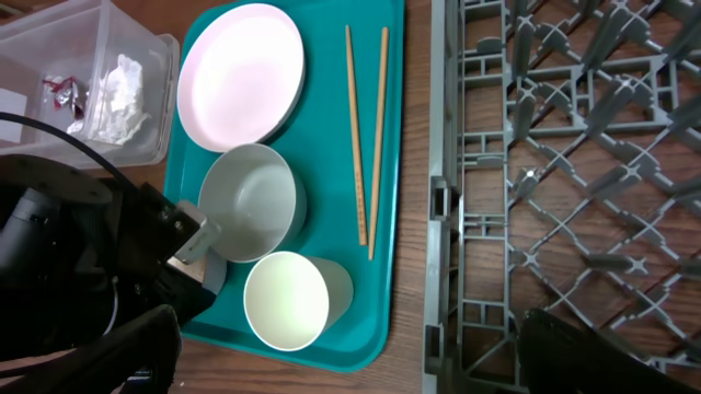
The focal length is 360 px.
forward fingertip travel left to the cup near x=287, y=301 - 15.6 centimeters
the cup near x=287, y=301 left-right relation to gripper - left
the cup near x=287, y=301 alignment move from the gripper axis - 5.0 centimeters left / 12.8 centimeters down
